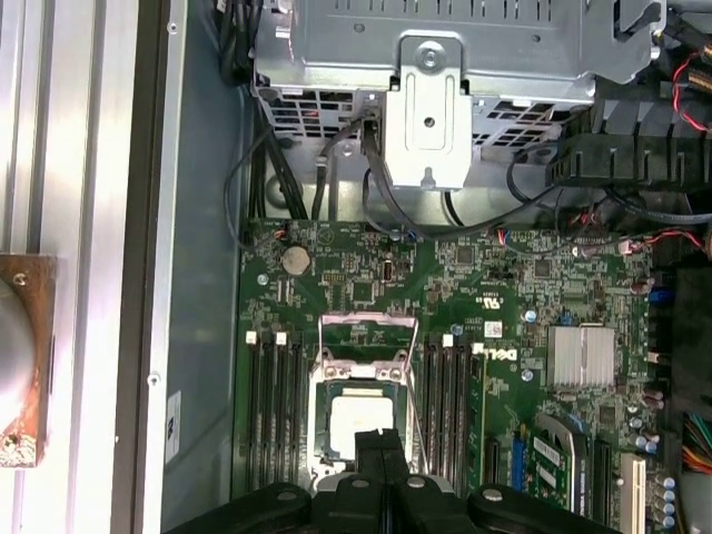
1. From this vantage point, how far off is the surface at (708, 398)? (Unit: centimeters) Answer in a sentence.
That's 27.0 centimeters.
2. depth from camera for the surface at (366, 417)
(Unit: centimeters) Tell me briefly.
Depth: 30.8 centimeters.
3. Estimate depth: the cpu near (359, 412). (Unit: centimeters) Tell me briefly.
30.8 centimeters from the camera.
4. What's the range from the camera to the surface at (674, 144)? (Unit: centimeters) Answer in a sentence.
It's 25.3 centimeters away.
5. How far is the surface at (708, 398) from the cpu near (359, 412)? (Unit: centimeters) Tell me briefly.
Estimated: 21.9 centimeters.
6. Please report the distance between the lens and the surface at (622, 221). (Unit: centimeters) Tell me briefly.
Around 32.8 centimeters.
